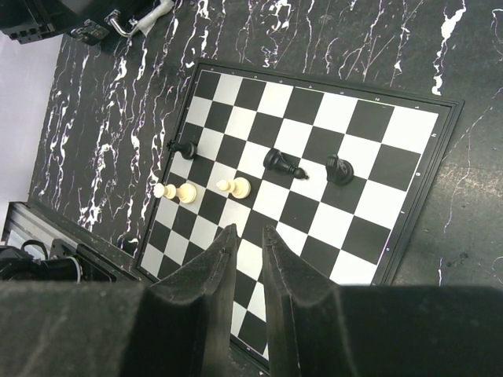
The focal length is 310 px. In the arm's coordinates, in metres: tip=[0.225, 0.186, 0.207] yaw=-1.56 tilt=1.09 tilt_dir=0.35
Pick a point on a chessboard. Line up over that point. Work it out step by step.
Chessboard: at (350, 229)
Spot straight below the gripper: (345, 231)
Offset right in the image ~ 0.004 m
Offset up in the image ~ 0.001 m
Image right, in the arm's axes = (cos(yaw), sin(yaw)) = (cos(-1.56), sin(-1.56)) = (0.011, -1.000)
Image up, in the arm's axes = (-sin(yaw), cos(yaw)) = (1.000, 0.011)
Move = offset right * image right + offset up * image up = 0.004 * (0.011, -1.000) + 0.001 * (1.000, 0.011) = (0.001, -0.004) m
New position = tip + move = (0.225, 0.186) + (0.001, -0.004) = (0.226, 0.182) m
Distance to move = sqrt(0.001**2 + (-0.004)**2) = 0.004 m
Already lined up (within 0.02 m)? 0.004 < 0.02, so yes
